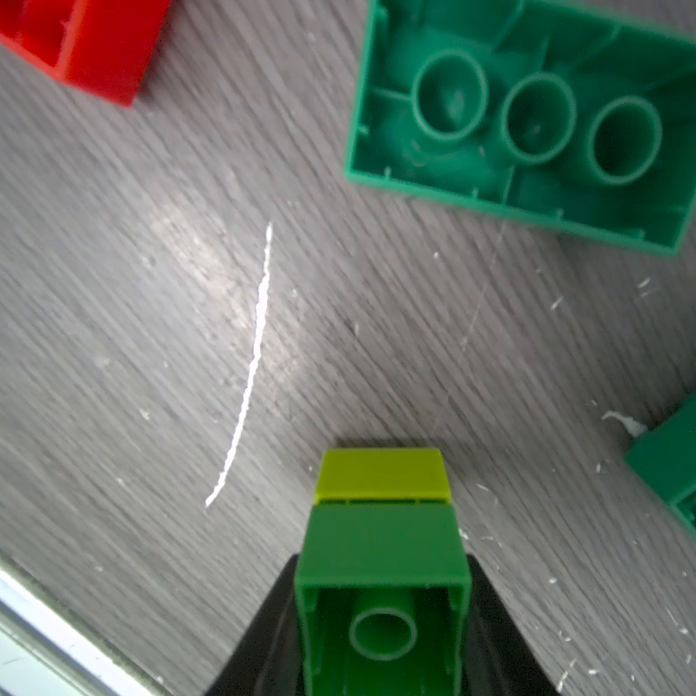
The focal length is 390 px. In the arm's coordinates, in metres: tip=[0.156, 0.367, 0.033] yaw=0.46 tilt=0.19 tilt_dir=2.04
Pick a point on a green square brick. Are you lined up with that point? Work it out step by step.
Green square brick: pixel (384, 577)
Going straight down, the gripper lands at: (393, 573)
Error right in the image ≈ -0.001 m
Error up in the image ≈ 0.017 m
Image right, in the arm's axes = (cos(yaw), sin(yaw)) = (cos(0.46), sin(0.46)) = (0.896, 0.444)
Image up, in the arm's axes = (-sin(yaw), cos(yaw)) = (-0.444, 0.896)
Move = error right × image right + error up × image up = -0.001 × (0.896, 0.444) + 0.017 × (-0.444, 0.896) = (-0.008, 0.015) m
New position = tip + move = (0.156, 0.367) + (-0.008, 0.015) = (0.148, 0.382) m
Distance to move = √((-0.008)² + 0.015²) = 0.017 m
Lined up (within 0.02 m)? 0.017 < 0.02, so yes
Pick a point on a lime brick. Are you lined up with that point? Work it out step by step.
Lime brick: pixel (381, 476)
Going straight down, the gripper lands at: (393, 573)
Error right in the image ≈ -0.003 m
Error up in the image ≈ 0.021 m
Image right, in the arm's axes = (cos(yaw), sin(yaw)) = (cos(0.46), sin(0.46)) = (0.896, 0.444)
Image up, in the arm's axes = (-sin(yaw), cos(yaw)) = (-0.444, 0.896)
Move = error right × image right + error up × image up = -0.003 × (0.896, 0.444) + 0.021 × (-0.444, 0.896) = (-0.012, 0.017) m
New position = tip + move = (0.156, 0.367) + (-0.012, 0.017) = (0.144, 0.384) m
Distance to move = √((-0.012)² + 0.017²) = 0.021 m
Lined up (within 0.02 m)? 0.021 ≥ 0.02, so no
